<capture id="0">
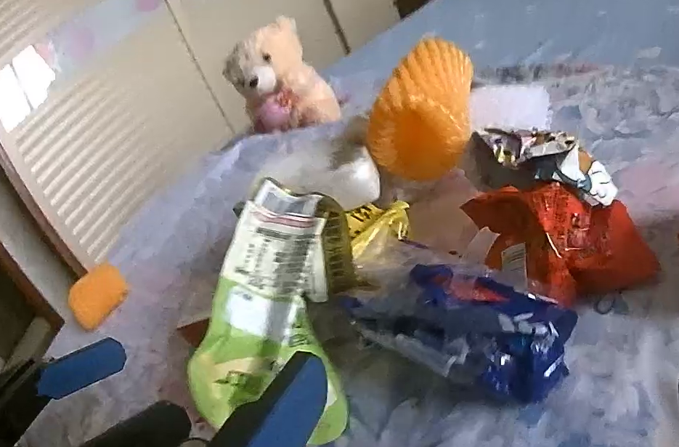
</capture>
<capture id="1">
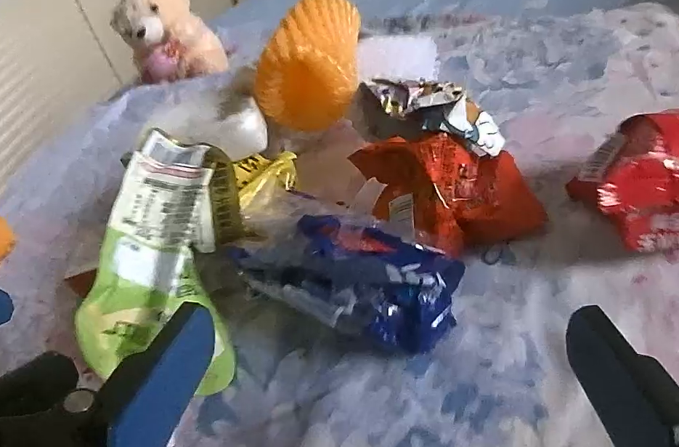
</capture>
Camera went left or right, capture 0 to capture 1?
Right
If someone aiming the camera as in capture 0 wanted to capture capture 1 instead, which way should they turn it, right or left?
Right
